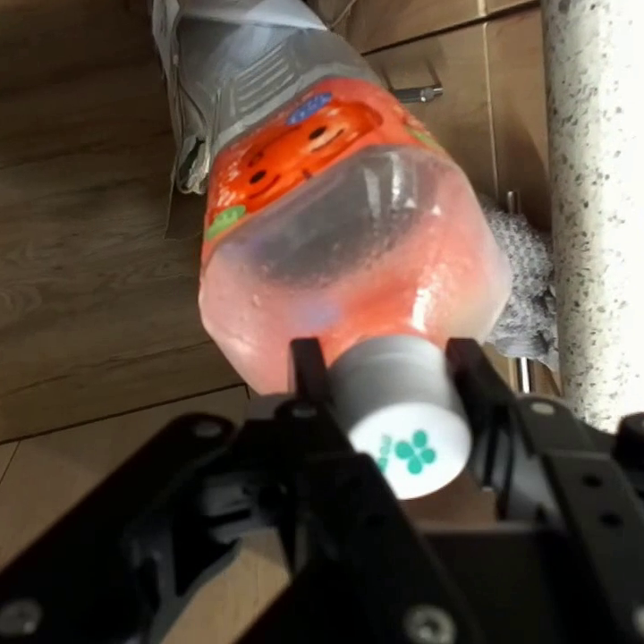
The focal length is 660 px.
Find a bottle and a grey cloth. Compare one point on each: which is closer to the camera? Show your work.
Bottle: at (356, 262), depth ≈ 18.2 cm
Grey cloth: at (522, 338), depth ≈ 44.9 cm
Depths: 18.2 < 44.9
Answer: bottle
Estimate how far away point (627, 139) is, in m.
0.342
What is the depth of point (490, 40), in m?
0.467
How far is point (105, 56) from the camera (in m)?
1.053
